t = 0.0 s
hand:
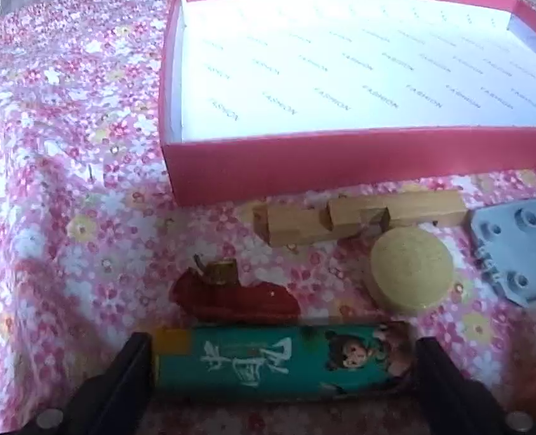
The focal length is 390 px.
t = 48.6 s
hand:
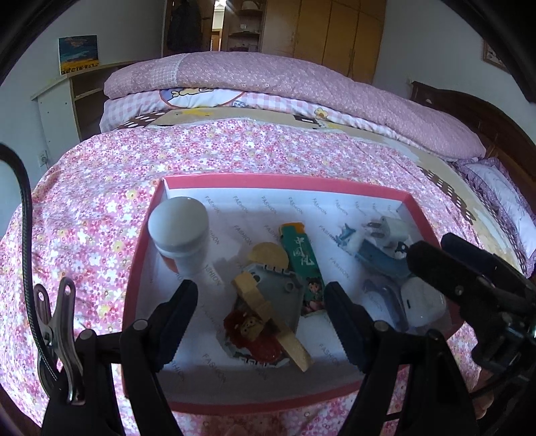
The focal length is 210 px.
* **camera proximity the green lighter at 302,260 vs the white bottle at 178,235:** The white bottle.
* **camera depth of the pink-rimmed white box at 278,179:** 184 millimeters.
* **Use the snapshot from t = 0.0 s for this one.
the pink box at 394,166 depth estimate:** 146 millimeters.
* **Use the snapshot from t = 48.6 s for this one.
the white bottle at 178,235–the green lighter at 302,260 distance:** 91 millimeters.
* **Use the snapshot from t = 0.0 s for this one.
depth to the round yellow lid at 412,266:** 121 millimeters.
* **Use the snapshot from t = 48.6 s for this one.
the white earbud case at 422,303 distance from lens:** 115 millimeters.
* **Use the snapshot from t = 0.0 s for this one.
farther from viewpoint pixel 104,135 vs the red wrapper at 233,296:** Pixel 104,135.
